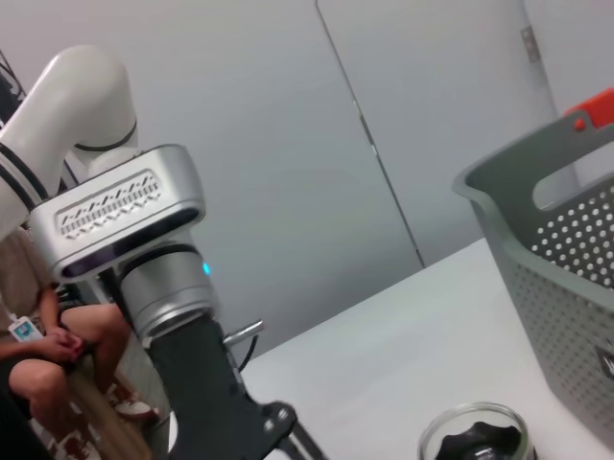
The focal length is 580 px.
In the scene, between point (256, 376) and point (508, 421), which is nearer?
point (508, 421)

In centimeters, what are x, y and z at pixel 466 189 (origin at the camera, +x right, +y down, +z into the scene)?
(10.5, -3.0, 39.8)

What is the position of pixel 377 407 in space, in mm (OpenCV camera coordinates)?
(61, 165, 550)

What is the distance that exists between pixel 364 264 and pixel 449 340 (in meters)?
0.29

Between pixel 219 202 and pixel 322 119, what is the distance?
0.613 ft

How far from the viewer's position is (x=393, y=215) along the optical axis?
2.794ft

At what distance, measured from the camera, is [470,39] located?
0.79 m

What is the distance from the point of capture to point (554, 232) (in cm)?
46.8

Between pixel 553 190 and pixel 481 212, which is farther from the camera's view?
pixel 553 190

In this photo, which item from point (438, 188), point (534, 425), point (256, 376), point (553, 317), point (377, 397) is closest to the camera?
point (553, 317)

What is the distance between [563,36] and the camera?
710mm

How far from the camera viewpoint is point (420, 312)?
667 millimetres

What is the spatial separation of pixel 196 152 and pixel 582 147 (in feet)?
1.66

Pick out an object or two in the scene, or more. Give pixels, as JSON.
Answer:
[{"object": "seated person", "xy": [38, 364]}]

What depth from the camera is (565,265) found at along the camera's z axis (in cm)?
47.7

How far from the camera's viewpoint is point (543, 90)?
807 mm

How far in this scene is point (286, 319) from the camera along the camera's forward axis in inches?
35.03

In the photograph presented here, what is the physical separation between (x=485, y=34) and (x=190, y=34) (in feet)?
1.28
